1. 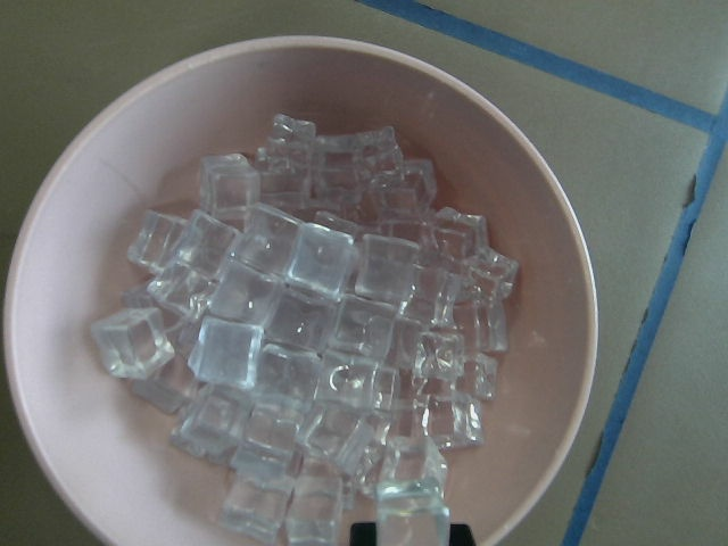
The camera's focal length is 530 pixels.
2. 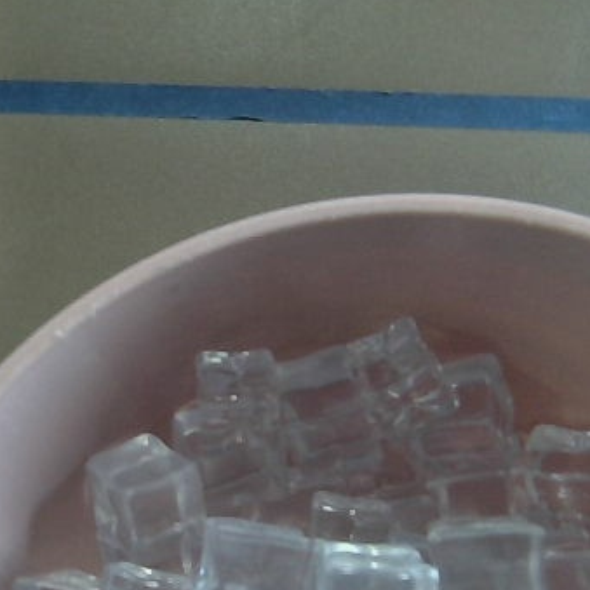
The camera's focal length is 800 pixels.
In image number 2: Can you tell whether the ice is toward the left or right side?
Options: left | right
left
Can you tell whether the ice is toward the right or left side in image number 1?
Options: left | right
left
